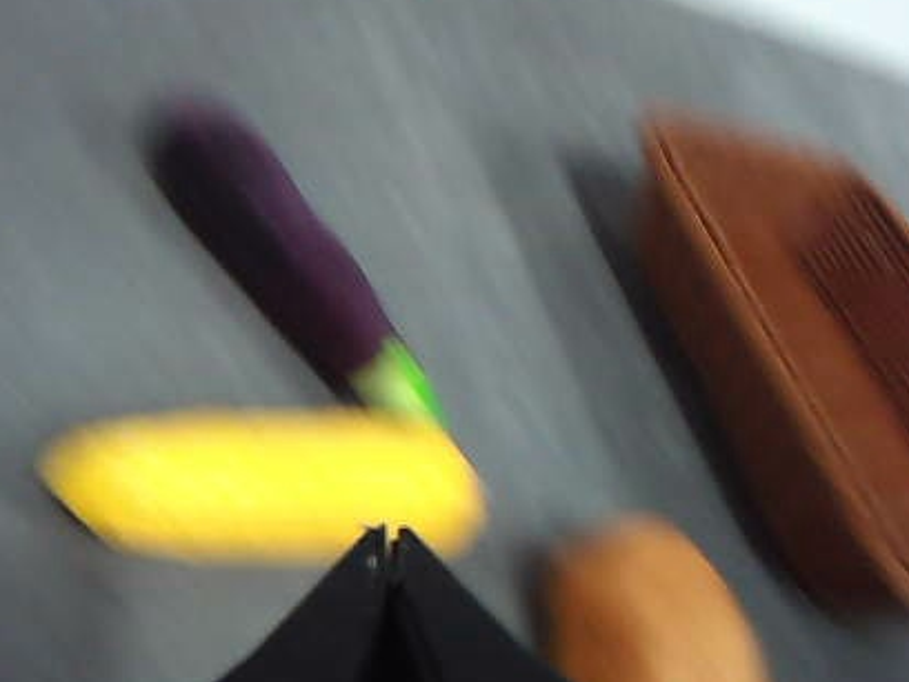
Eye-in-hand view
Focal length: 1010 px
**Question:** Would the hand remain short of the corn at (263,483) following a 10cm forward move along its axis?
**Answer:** yes

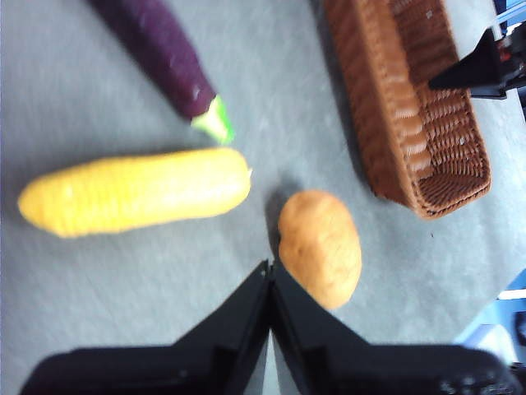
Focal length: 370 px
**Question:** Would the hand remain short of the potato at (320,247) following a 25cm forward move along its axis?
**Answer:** no

